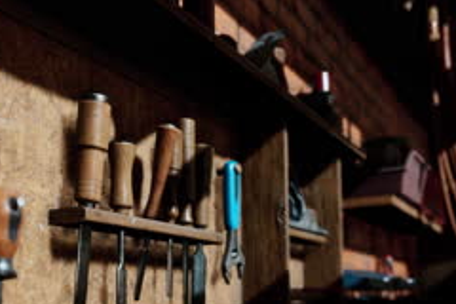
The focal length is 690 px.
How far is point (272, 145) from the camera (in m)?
1.268
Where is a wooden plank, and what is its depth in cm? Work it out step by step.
Position in the image: (130, 225)
Edges: (50, 213), (221, 238)
Apparent size = sqrt((221 - 50)^2 + (238 - 213)^2) = 173 px
Actual size: about 20.8 cm
Distance from the camera = focal length * actual size / apparent size = 690 * 20.8 / 173 = 83.0 cm
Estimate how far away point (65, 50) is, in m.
0.907
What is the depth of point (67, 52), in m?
0.911
